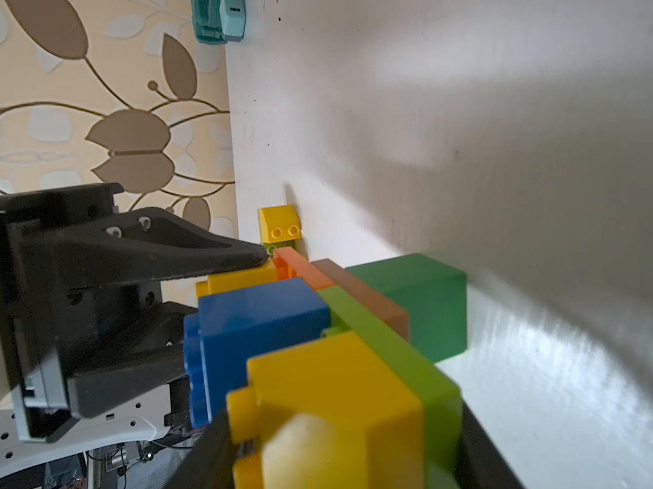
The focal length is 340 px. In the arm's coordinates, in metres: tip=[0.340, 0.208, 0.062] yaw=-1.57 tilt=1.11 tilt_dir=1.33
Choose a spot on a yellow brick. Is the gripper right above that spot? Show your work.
Yellow brick: at (331, 405)
Where the gripper would land: (490, 341)
Offset right in the picture: about 0.021 m (measured in the arm's xy plane; from this camera angle, the point appears left of the landing spot)
Offset up in the picture: about 0.022 m (measured in the arm's xy plane; from this camera angle, the point appears below the landing spot)
Picture right, in the arm's axes = (cos(yaw), sin(yaw)) = (cos(-1.57), sin(-1.57)) = (0.001, -1.000)
Picture up, in the arm's axes = (-sin(yaw), cos(yaw)) = (1.000, 0.001)
Move = offset right * picture right + offset up * picture up = 0.021 * (0.001, -1.000) + 0.022 * (1.000, 0.001) = (0.022, -0.021) m
Target = tip + move = (0.340, 0.208) + (0.022, -0.021) = (0.362, 0.187) m
Length of the move = sqrt(0.022^2 + (-0.021)^2) = 0.030 m
Lined up (within 0.02 m)? 0.030 >= 0.02, so no
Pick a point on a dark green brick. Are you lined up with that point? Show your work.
Dark green brick: at (420, 300)
Where the gripper would land: (490, 341)
Offset right in the picture: about -0.017 m
Offset up in the picture: about 0.012 m
Picture right, in the arm's axes = (cos(yaw), sin(yaw)) = (cos(-1.57), sin(-1.57)) = (0.001, -1.000)
Picture up, in the arm's axes = (-sin(yaw), cos(yaw)) = (1.000, 0.001)
Move = offset right * picture right + offset up * picture up = -0.017 * (0.001, -1.000) + 0.012 * (1.000, 0.001) = (0.012, 0.017) m
Target = tip + move = (0.340, 0.208) + (0.012, 0.017) = (0.352, 0.225) m
Length of the move = sqrt(0.012^2 + 0.017^2) = 0.021 m
Lined up (within 0.02 m)? 0.021 >= 0.02, so no
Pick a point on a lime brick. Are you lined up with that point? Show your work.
Lime brick: at (394, 347)
Where the gripper would land: (490, 341)
Offset right in the picture: about 0.013 m (measured in the arm's xy plane; from this camera angle, the point appears left of the landing spot)
Offset up in the picture: about 0.023 m
Picture right, in the arm's axes = (cos(yaw), sin(yaw)) = (cos(-1.57), sin(-1.57)) = (0.001, -1.000)
Picture up, in the arm's axes = (-sin(yaw), cos(yaw)) = (1.000, 0.001)
Move = offset right * picture right + offset up * picture up = 0.013 * (0.001, -1.000) + 0.023 * (1.000, 0.001) = (0.023, -0.013) m
Target = tip + move = (0.340, 0.208) + (0.023, -0.013) = (0.363, 0.195) m
Length of the move = sqrt(0.023^2 + (-0.013)^2) = 0.026 m
Lined up (within 0.02 m)? 0.026 >= 0.02, so no
